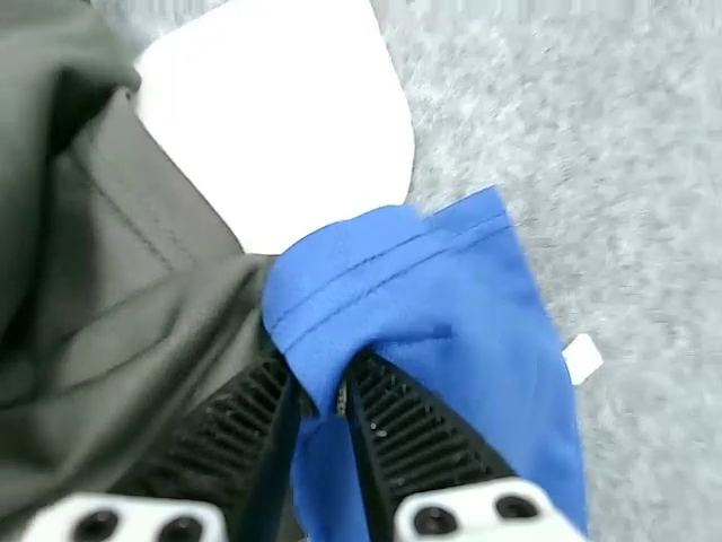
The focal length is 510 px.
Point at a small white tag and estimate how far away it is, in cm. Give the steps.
Position in the image: (580, 358)
Endpoints: (570, 341), (591, 375)
Apparent span = √((591 − 570)² + (375 − 341)²) = 40 px
Actual span ≈ 1.8 cm
Distance from the camera = focal length × actual span ÷ apparent span = 510 × 1.8 ÷ 40 = 22.9 cm
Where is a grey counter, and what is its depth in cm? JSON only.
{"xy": [632, 137], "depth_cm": 21.9}
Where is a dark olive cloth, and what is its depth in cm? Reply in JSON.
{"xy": [89, 283], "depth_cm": 16.9}
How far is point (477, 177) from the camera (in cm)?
20.9
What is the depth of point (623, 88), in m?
0.215
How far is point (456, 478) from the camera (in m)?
0.083
